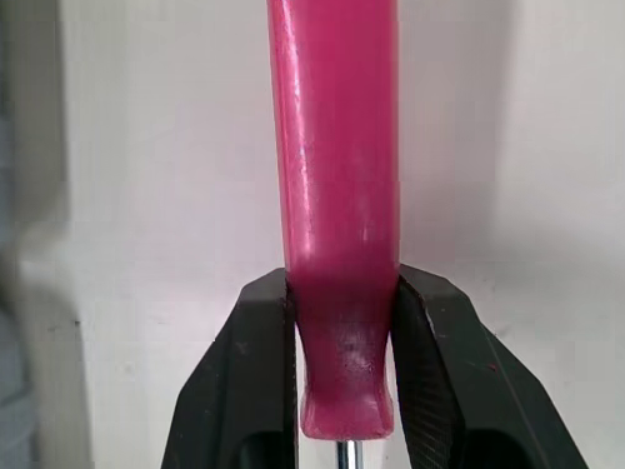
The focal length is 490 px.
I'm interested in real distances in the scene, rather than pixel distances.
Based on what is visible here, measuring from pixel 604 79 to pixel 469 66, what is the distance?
0.081ft

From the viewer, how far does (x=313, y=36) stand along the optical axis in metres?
0.076

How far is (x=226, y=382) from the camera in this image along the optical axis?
0.064 m

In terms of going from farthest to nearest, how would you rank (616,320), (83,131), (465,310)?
(83,131), (616,320), (465,310)

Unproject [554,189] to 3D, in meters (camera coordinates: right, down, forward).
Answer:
(0.048, -0.009, 0.097)

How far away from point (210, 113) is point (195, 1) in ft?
0.081

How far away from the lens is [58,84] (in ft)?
0.386

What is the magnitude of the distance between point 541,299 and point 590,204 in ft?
0.069

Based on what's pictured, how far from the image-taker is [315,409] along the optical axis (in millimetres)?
93

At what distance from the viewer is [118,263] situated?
4.78 inches

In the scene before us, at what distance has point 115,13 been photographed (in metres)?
0.113

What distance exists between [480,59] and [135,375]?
11.1cm

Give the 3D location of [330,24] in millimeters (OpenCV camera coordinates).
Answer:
(3, -32, 75)

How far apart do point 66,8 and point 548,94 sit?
11.0 centimetres

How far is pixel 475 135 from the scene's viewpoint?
0.323 feet

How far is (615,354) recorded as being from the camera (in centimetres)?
9.8

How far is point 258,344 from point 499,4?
0.259 feet

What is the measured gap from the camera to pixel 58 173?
0.121 m

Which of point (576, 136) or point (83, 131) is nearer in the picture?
point (576, 136)

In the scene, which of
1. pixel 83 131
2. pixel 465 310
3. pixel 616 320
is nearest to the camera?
pixel 465 310

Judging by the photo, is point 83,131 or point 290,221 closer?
point 290,221

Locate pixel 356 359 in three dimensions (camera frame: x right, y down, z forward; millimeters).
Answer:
(8, 24, 91)

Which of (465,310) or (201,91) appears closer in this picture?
(465,310)
